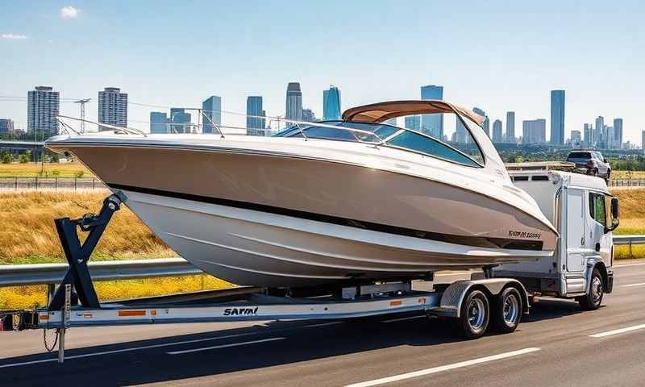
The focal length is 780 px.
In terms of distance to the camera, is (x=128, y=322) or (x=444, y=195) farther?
(x=444, y=195)

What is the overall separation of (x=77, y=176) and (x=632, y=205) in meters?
38.0

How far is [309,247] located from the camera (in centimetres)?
931

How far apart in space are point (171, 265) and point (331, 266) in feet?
14.6

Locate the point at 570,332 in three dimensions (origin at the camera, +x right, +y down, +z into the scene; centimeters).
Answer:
(360, 202, 1128)

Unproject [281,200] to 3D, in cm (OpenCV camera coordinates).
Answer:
(-47, 8, 901)

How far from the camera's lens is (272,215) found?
29.6 feet

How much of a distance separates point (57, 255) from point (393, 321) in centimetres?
1456

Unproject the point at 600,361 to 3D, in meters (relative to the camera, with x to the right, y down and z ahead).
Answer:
(3.24, 1.96, 9.08)

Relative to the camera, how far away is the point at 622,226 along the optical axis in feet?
127

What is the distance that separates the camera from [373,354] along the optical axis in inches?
379

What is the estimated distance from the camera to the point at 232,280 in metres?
10.0

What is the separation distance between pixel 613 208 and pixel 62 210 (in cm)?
2173

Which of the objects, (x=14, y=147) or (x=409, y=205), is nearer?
(x=409, y=205)

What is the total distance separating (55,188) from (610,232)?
31078 mm

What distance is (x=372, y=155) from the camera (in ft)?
31.2

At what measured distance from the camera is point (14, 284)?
441 inches

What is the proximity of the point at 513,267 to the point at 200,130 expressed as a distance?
6.71 metres

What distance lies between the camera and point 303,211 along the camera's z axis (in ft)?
30.0

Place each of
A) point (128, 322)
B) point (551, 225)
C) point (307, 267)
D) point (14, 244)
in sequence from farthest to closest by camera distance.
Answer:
point (14, 244), point (551, 225), point (307, 267), point (128, 322)

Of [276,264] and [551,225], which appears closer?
[276,264]

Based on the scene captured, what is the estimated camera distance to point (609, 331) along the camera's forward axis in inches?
443

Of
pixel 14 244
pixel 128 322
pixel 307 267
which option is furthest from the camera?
pixel 14 244
